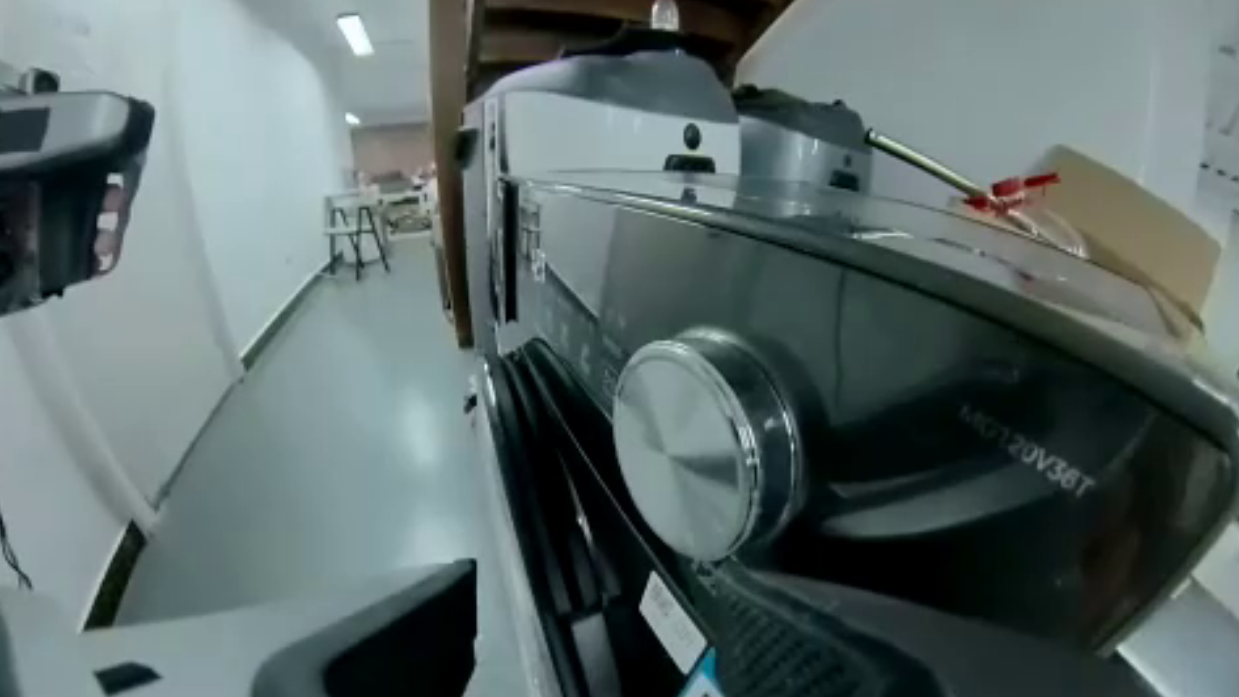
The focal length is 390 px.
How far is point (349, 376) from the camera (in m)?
1.654
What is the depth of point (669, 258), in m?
0.123
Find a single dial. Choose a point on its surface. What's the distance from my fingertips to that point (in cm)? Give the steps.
Where the fingertips would meet: at (576, 556), depth ≈ 10.7 cm
Single dial: at (708, 452), depth ≈ 9.3 cm
Ahead = object depth - fingertip depth = 9.3 - 10.7 = -1.4 cm
Right of the fingertips ≈ 3.3 cm
Down from the fingertips ≈ -3.3 cm
Total distance = √(ahead² + right² + down²) = √((-1.4)² + 3.3² + (-3.3)²) = 4.9 cm
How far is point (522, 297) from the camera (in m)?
0.322
